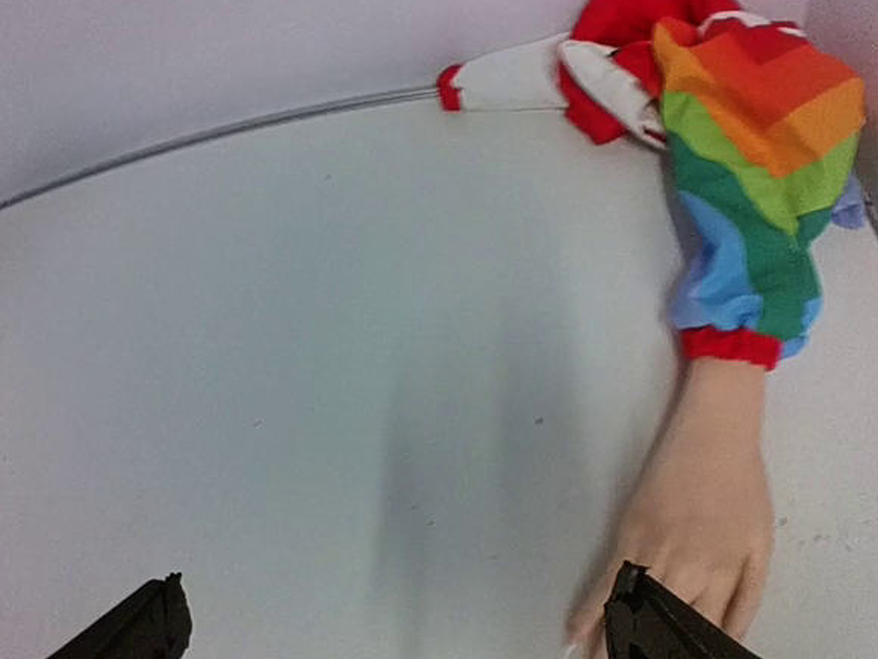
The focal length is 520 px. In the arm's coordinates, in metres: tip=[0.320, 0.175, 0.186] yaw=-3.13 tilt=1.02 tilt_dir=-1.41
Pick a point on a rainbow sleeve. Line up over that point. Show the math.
Rainbow sleeve: at (760, 108)
Going straight down, the gripper lands at: (486, 616)
Error right in the picture ≈ 0.230 m
Error up in the picture ≈ 0.277 m
Picture right, in the arm's axes = (cos(yaw), sin(yaw)) = (cos(-3.13), sin(-3.13)) = (-1.000, -0.012)
Picture up, in the arm's axes = (-sin(yaw), cos(yaw)) = (0.012, -1.000)
Move = error right × picture right + error up × picture up = 0.230 × (-1.000, -0.012) + 0.277 × (0.012, -1.000) = (-0.227, -0.280) m
New position = tip + move = (0.320, 0.175) + (-0.227, -0.280) = (0.093, -0.105) m
Length of the move = √((-0.227)² + (-0.280)²) = 0.360 m
Lined up before moving (within 0.02 m)? 0.360 ≥ 0.02, so no
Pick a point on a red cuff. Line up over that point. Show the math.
Red cuff: at (742, 344)
Going straight down, the gripper lands at: (486, 616)
Error right in the picture ≈ 0.153 m
Error up in the picture ≈ 0.117 m
Picture right, in the arm's axes = (cos(yaw), sin(yaw)) = (cos(-3.13), sin(-3.13)) = (-1.000, -0.012)
Picture up, in the arm's axes = (-sin(yaw), cos(yaw)) = (0.012, -1.000)
Move = error right × picture right + error up × picture up = 0.153 × (-1.000, -0.012) + 0.117 × (0.012, -1.000) = (-0.152, -0.119) m
New position = tip + move = (0.320, 0.175) + (-0.152, -0.119) = (0.168, 0.056) m
Length of the move = √((-0.152)² + (-0.119)²) = 0.193 m
Lined up before moving (within 0.02 m)? 0.193 ≥ 0.02, so no
